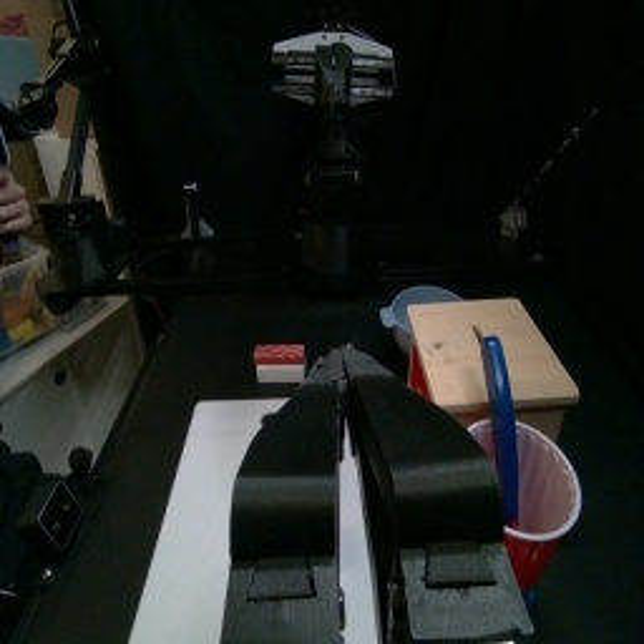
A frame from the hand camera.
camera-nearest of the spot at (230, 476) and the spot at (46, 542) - the spot at (46, 542)
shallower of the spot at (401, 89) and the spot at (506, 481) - the spot at (506, 481)
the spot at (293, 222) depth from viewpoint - 97 centimeters
